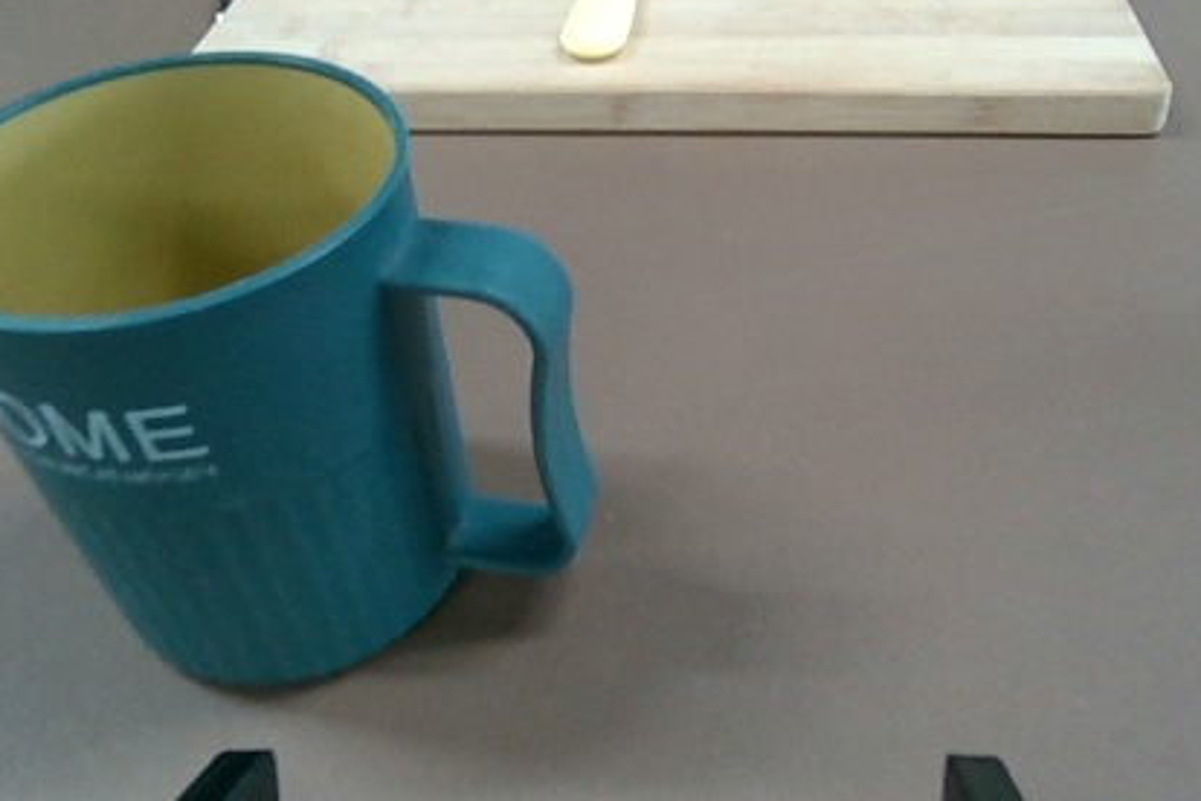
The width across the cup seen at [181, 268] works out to 3.2 inches.
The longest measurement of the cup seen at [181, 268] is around 4.7 inches.
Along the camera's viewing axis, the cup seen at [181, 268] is 9.3 inches out.
